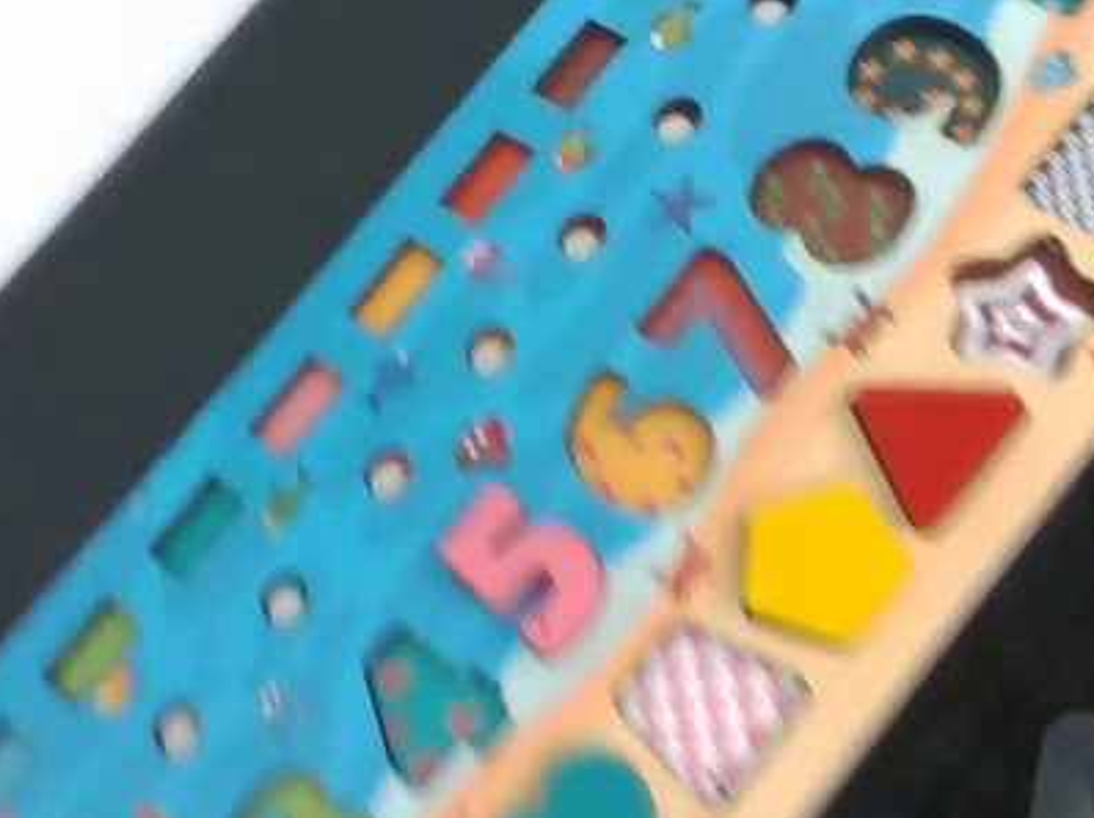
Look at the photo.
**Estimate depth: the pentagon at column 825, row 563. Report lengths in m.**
0.359 m.

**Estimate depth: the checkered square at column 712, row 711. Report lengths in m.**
0.358 m.

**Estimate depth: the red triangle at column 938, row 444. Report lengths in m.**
0.364 m.

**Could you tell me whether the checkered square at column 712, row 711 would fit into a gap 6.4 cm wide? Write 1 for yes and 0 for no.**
1

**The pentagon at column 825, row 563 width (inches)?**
1.3 in.

